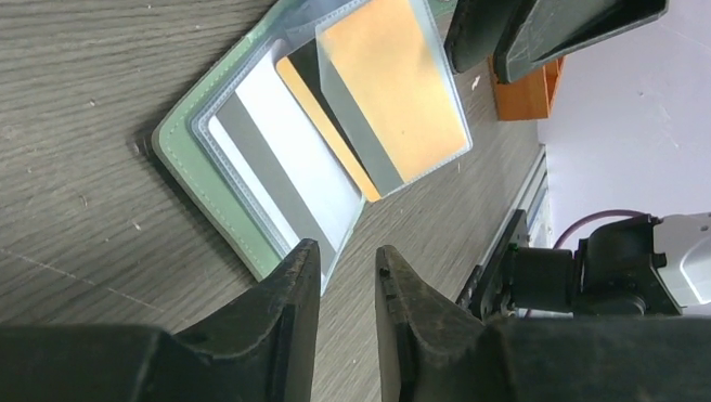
Report the depth value at the point at <1, 185>.
105mm.
How far from the point at <1, 185> is the point at <593, 250>?
446mm.
whats closer to the camera the point at <679, 322> or the point at <688, 106>
The point at <679, 322>.
quick q: the point at <83, 20> farther from cam than the point at <593, 250>? True or false?
False.
